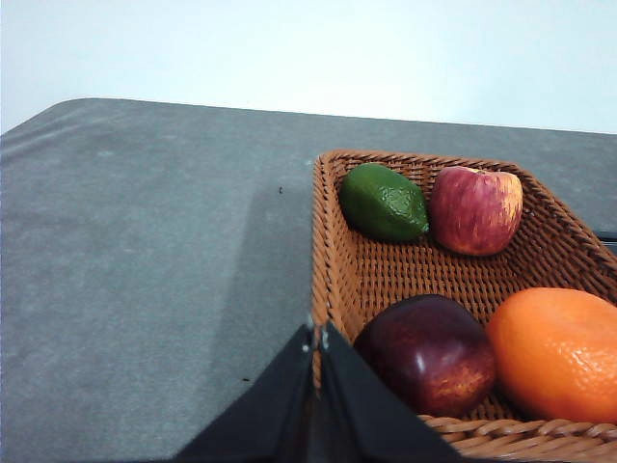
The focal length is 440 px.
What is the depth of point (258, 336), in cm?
28.8
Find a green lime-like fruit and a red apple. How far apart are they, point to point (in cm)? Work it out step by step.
Green lime-like fruit: at (382, 203), depth ~ 34.9 cm
Red apple: at (476, 204), depth ~ 32.9 cm
Gap in the image plane ~ 6.8 cm
Depth gap = 34.9 - 32.9 = 2.0 cm
Total distance = sqrt(gap in the image plane**2 + depth gap**2) = sqrt(6.8**2 + 2.0**2) = 7.1 cm
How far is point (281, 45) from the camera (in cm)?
65.4
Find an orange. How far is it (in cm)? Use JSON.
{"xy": [551, 335], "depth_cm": 21.2}
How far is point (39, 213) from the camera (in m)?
0.392
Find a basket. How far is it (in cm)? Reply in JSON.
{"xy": [362, 274], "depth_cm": 33.6}
